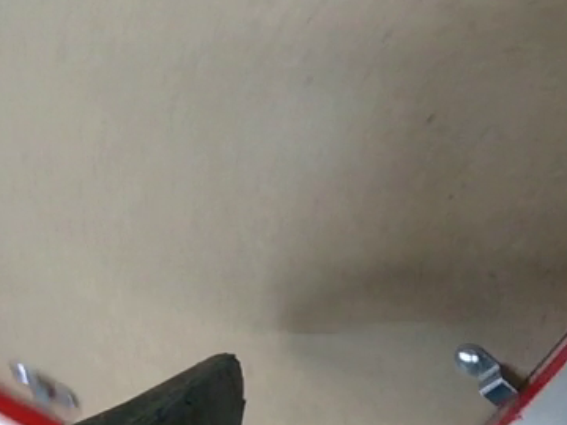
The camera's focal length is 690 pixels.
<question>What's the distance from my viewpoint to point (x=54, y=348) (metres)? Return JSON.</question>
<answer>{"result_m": 0.23}</answer>
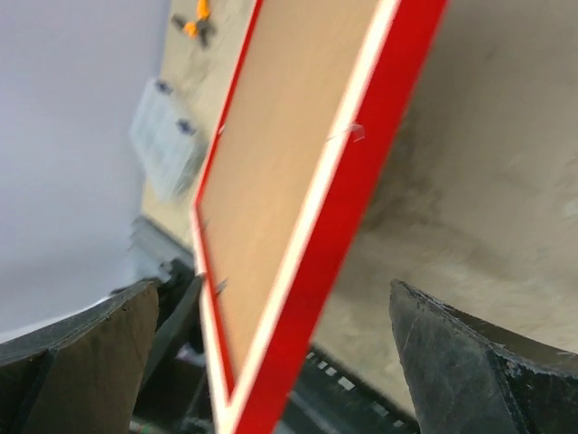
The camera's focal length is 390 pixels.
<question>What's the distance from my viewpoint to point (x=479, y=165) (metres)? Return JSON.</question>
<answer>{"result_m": 0.34}</answer>
